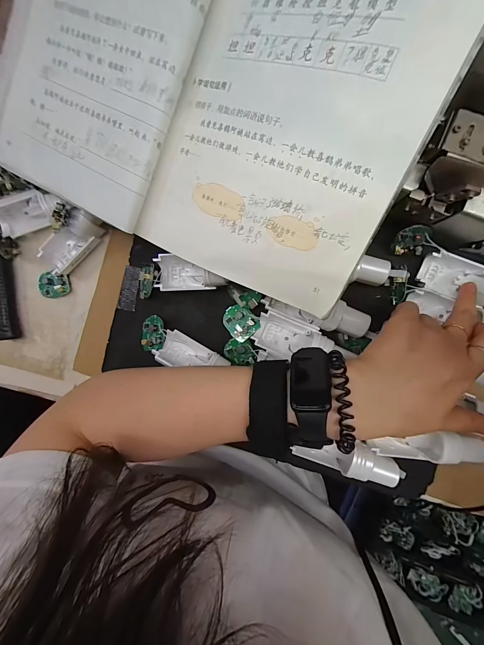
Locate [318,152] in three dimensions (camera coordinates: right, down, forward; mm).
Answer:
(45, -101, 172)

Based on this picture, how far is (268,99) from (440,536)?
81.1cm

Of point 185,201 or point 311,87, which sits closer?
point 311,87

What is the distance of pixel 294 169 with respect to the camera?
0.586ft

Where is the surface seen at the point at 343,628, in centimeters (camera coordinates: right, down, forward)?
(6.1, 18.5, 17.6)

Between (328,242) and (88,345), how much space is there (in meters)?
0.264

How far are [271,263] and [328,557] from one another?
0.702 ft

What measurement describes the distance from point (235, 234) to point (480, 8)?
0.156 m

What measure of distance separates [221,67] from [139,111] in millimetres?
63

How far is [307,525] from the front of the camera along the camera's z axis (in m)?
0.227

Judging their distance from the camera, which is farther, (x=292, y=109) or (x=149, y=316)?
(x=149, y=316)

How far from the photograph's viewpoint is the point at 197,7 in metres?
0.185

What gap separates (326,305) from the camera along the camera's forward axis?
20.2 cm

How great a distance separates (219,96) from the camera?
0.197m

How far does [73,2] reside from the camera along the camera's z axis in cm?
21.5

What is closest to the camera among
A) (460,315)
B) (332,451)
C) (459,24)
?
(459,24)

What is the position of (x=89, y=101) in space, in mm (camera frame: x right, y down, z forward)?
(-115, -167, 219)

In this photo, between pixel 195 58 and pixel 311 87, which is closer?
pixel 311 87

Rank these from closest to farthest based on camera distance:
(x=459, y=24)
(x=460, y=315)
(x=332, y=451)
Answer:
1. (x=459, y=24)
2. (x=460, y=315)
3. (x=332, y=451)

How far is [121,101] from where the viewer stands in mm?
208

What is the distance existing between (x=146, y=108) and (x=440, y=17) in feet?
0.566

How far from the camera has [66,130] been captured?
0.757 ft

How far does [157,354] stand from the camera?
10.63 inches
